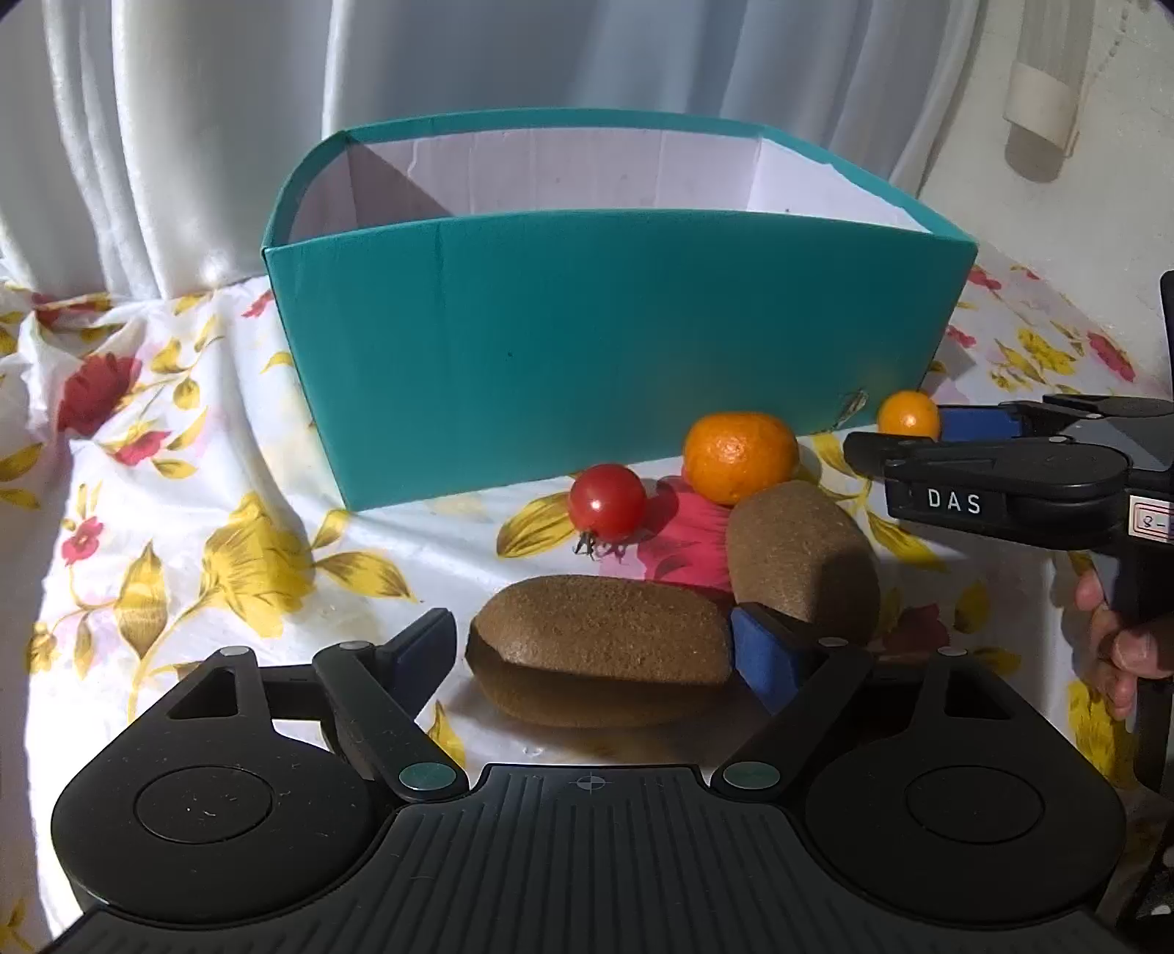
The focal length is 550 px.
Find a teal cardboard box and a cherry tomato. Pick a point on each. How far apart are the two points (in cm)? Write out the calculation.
Teal cardboard box: pixel (511, 296), depth ≈ 15.3 cm
Cherry tomato: pixel (605, 505), depth ≈ 18.5 cm
Difference across the image ≈ 6.8 cm
Depth difference = 18.5 - 15.3 = 3.2 cm
Distance = √(difference across the image² + depth difference²) = √(6.8² + 3.2²) = 7.5 cm
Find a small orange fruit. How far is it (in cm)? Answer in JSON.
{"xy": [735, 455], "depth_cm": 18.8}
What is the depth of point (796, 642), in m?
0.102
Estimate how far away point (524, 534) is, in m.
0.199
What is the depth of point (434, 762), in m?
0.064
